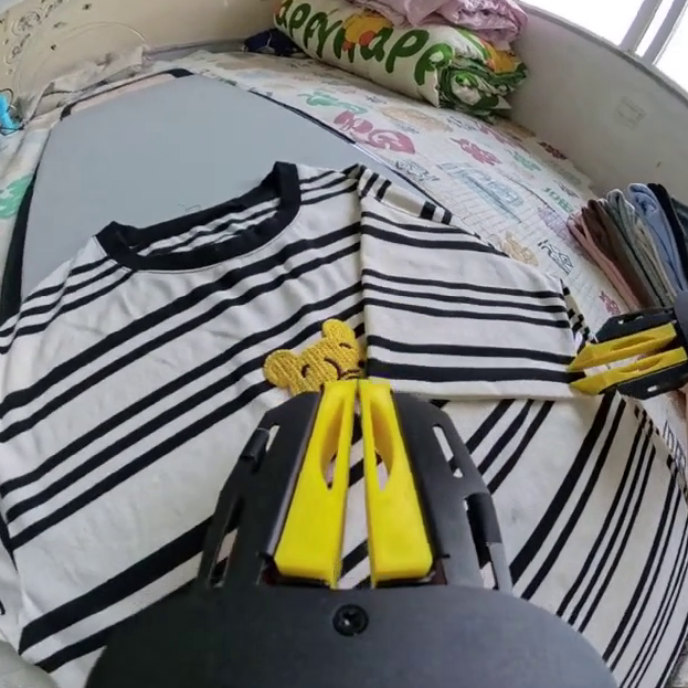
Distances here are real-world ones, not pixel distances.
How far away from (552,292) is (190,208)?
23.64 inches

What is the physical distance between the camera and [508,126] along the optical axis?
1537 mm

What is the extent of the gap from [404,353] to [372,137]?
0.74 metres

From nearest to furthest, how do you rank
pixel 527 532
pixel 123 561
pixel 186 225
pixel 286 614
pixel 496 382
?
pixel 286 614
pixel 123 561
pixel 527 532
pixel 496 382
pixel 186 225

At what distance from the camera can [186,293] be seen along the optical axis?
34.9cm

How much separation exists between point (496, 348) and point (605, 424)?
231mm

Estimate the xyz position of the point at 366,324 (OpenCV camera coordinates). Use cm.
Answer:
(2.6, -2.4, 36.5)

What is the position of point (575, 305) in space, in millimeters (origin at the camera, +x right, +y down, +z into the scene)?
(422, -82, 474)

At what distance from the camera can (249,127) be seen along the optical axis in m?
0.66

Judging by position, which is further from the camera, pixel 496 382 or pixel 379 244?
pixel 379 244

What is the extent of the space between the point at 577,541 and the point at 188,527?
439 millimetres

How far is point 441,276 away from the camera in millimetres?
444

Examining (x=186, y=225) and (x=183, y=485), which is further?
(x=186, y=225)

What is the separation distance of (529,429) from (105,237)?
0.64m

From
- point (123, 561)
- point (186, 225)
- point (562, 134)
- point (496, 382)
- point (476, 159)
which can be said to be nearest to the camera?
point (123, 561)

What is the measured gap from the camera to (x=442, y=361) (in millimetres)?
359

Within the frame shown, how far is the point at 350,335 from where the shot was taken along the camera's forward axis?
35.3 centimetres

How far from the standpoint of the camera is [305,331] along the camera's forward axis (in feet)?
1.14

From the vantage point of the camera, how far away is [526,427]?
0.34 metres

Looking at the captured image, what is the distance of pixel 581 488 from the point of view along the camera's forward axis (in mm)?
305

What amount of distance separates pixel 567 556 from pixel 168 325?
54.4cm

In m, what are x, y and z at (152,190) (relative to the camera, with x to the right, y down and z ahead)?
(-0.343, -0.284, 0.469)

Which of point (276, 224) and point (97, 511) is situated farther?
point (276, 224)
